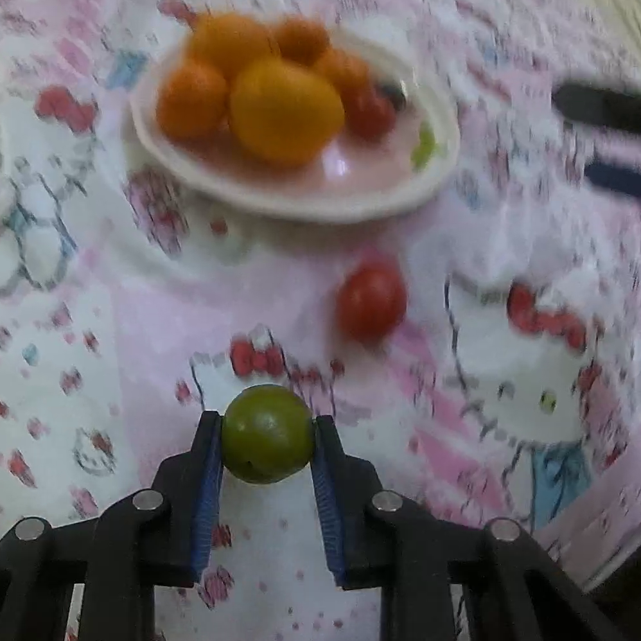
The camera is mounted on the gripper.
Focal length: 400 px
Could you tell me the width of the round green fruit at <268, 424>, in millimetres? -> 26 millimetres
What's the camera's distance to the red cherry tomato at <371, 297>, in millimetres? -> 166 millimetres
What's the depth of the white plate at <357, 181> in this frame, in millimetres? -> 209 millimetres
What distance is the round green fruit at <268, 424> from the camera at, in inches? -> 4.2 inches
